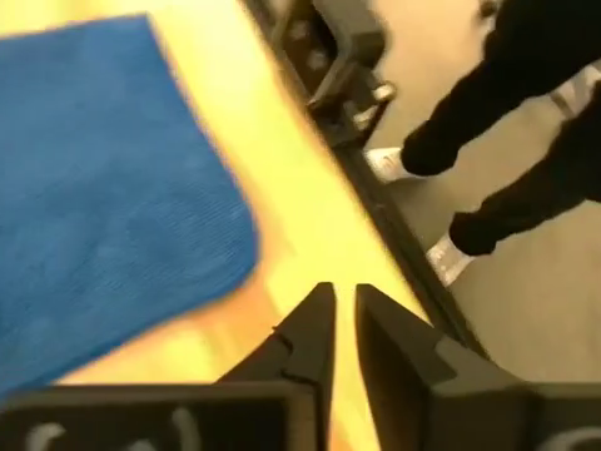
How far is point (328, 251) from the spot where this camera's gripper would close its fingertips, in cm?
8.1

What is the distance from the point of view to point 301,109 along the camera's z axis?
21.5 centimetres

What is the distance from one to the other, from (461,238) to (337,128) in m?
1.010

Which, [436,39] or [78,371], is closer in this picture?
[78,371]

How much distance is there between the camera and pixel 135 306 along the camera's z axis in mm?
158

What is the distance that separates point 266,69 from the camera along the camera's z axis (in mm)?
219

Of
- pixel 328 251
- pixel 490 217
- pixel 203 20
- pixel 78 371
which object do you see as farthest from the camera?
pixel 490 217

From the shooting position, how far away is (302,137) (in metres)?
0.209

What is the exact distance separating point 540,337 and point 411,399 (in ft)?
4.447

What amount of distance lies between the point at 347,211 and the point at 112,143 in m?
0.112

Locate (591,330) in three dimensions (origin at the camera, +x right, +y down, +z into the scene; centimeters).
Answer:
(92.4, 33.2, 125.1)

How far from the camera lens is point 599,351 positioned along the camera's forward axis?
122.7 centimetres

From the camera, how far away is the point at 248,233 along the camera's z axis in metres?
0.181

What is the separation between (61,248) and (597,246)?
66.39 inches

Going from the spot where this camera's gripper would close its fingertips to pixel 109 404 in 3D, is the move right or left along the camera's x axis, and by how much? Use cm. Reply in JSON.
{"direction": "left", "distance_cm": 2.9}

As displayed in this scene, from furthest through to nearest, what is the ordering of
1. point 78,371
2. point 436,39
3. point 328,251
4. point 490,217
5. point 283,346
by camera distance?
point 436,39, point 490,217, point 328,251, point 78,371, point 283,346

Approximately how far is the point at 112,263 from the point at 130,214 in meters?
0.022

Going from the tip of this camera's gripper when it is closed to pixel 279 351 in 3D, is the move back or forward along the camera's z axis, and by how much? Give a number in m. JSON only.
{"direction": "back", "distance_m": 0.042}

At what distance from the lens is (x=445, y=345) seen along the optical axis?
0.069 m

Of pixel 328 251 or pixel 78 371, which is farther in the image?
pixel 328 251

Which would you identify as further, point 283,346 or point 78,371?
point 78,371

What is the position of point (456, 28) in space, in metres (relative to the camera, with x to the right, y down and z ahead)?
(0.642, -0.811, 1.651)

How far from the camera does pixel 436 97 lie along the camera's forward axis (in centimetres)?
145.6

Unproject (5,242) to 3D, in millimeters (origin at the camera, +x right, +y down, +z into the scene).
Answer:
(-111, 6, 153)

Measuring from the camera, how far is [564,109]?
1623 mm

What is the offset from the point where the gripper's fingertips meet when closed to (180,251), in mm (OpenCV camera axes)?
(-62, -9, 61)

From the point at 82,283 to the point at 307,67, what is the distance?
0.137m
